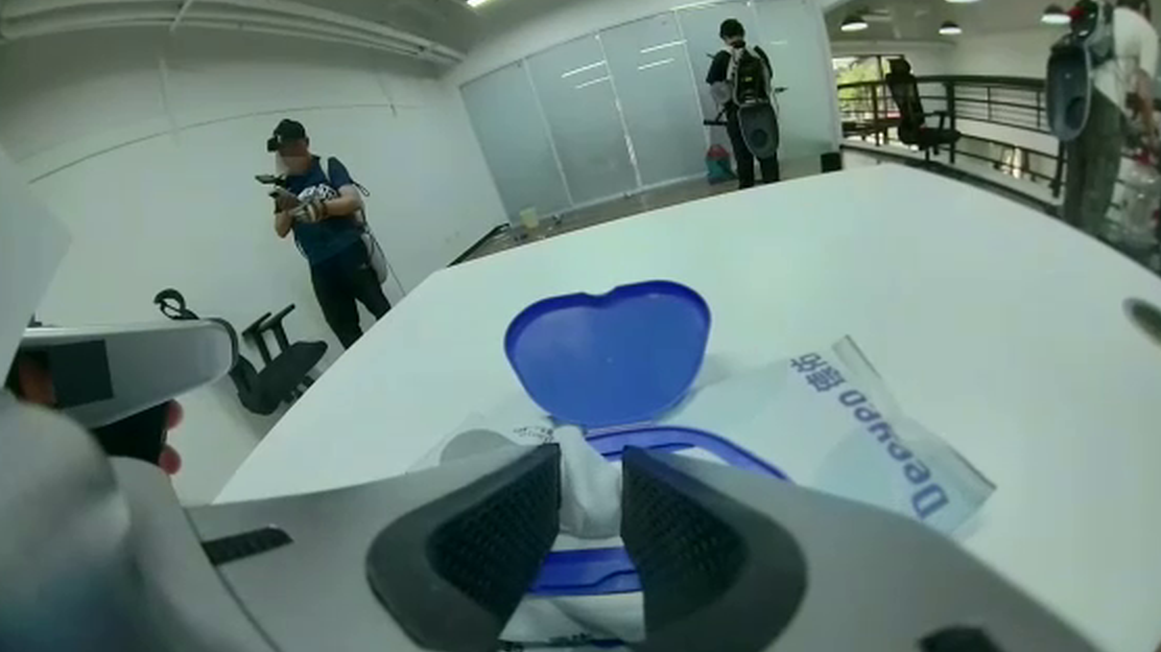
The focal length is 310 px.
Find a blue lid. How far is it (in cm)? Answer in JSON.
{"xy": [617, 356], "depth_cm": 16.1}
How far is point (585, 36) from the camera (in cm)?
352.2
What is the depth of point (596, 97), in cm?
391.6
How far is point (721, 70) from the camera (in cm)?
212.6
